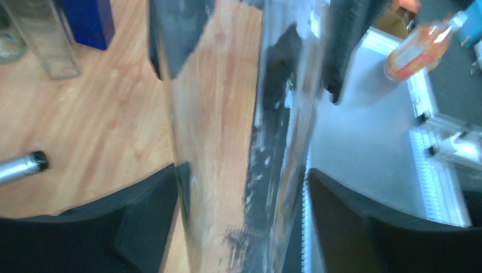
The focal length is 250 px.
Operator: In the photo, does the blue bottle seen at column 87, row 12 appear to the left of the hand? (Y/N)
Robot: Y.
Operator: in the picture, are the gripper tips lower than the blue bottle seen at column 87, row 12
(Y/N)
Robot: Y.
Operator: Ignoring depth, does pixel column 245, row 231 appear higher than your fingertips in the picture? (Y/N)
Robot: N.
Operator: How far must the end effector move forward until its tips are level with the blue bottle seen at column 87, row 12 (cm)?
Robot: 34.8
